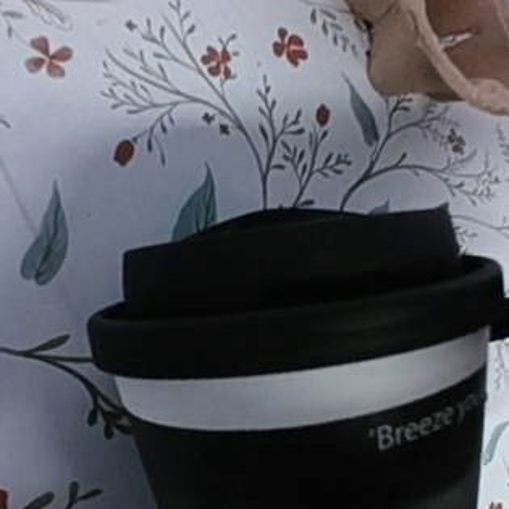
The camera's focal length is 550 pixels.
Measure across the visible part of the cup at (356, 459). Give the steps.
Real span ≈ 6.5 cm
Opposite edges: (143, 459), (479, 459)
Span in pixels = 479 - 143 = 336 px
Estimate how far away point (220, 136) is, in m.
0.167
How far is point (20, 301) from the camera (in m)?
0.123
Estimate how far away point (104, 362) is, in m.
0.093
